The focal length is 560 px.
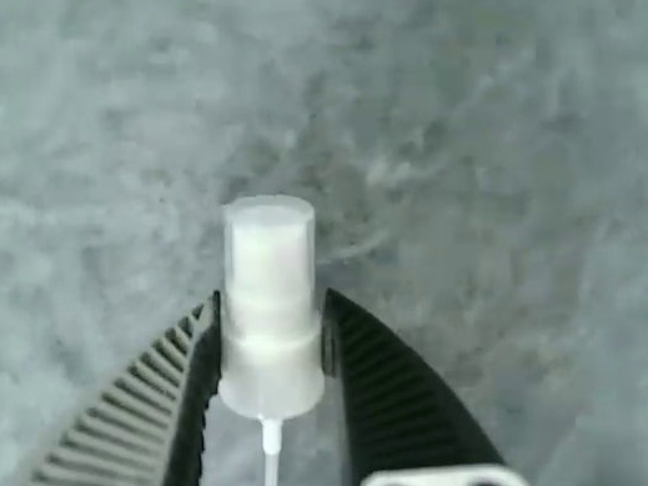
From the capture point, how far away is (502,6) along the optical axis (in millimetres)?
123

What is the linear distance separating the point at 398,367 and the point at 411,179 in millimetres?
45

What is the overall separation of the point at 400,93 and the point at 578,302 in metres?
0.067

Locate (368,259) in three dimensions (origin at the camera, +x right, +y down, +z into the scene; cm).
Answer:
(1.1, 0.4, 13.3)

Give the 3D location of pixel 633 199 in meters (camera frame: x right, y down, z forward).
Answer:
(0.071, -0.010, 0.135)

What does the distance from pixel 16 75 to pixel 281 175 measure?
2.37 inches

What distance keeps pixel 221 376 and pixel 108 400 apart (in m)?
0.031

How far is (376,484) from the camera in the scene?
3.01 inches

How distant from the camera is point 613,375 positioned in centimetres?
14.5

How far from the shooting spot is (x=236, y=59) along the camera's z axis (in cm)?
12.1

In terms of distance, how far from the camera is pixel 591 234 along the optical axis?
0.136m

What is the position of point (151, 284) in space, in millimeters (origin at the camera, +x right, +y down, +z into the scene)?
(-40, 10, 130)

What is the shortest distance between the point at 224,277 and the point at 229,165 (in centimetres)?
2.6

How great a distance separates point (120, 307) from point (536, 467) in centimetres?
11.3

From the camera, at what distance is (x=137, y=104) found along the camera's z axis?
0.121m

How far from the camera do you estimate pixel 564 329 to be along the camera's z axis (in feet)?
0.462

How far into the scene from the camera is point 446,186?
131 millimetres

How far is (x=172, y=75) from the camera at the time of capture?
12.0cm
